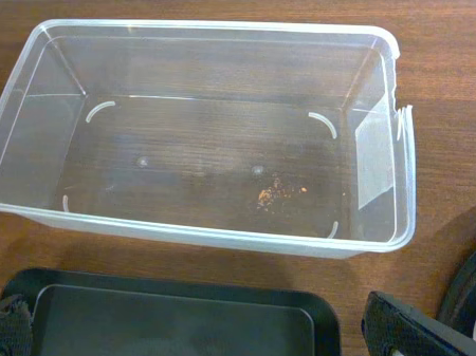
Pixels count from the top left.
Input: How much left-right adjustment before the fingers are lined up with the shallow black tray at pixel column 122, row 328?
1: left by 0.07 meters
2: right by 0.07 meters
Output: 1: left by 0.07 meters
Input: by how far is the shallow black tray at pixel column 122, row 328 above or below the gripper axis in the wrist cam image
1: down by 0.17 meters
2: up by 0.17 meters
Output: 1: down by 0.17 meters
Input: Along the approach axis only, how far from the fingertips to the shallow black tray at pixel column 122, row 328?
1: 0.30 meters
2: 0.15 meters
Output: 2: 0.15 meters
